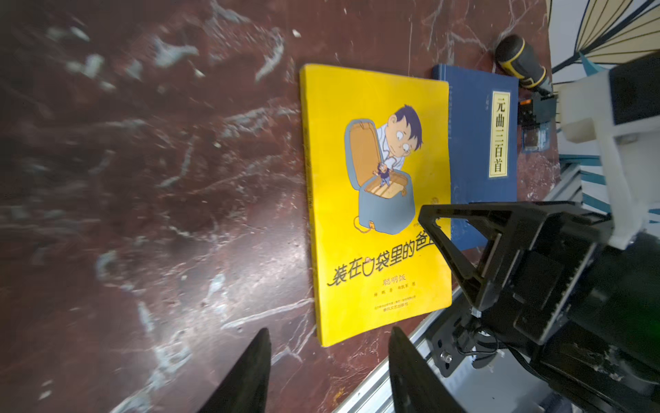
- Told to pick the object farther right in the photo, which should the robot choose: the dark portrait book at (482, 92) or the bright yellow cartoon-cover paperback?
- the dark portrait book
- If this picture were projected onto a screen, which side would the dark portrait book be on for the audience in front: left or right?
- right
